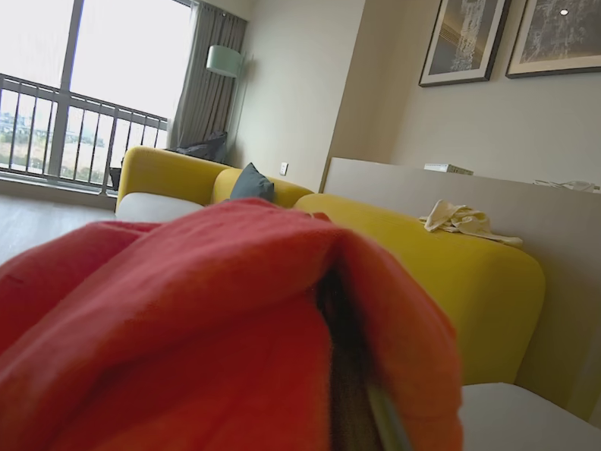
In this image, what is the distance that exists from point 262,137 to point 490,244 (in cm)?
200.0

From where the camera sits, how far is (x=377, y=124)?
2086mm

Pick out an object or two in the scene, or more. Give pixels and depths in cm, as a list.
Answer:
- yellow sofa [441, 279]: 96.4 cm

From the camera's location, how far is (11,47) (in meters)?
2.731

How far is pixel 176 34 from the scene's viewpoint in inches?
126.92

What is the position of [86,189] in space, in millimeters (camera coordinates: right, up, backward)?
(-1767, 297, -3094)

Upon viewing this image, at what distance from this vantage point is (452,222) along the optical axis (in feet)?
3.552

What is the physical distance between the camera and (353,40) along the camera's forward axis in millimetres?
1963

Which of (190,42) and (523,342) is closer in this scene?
(523,342)

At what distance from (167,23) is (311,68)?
170.8cm

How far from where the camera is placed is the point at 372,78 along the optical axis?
2038 mm

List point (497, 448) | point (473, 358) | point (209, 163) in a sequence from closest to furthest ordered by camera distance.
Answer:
1. point (497, 448)
2. point (473, 358)
3. point (209, 163)

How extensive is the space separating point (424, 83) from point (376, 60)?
345 mm

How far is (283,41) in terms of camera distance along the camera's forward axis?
2.647 meters

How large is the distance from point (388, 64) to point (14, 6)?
9.204 ft

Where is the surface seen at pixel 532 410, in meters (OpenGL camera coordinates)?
(0.465, -0.371, -0.757)

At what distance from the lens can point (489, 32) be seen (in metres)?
1.560

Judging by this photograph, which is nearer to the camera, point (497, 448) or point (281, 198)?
point (497, 448)
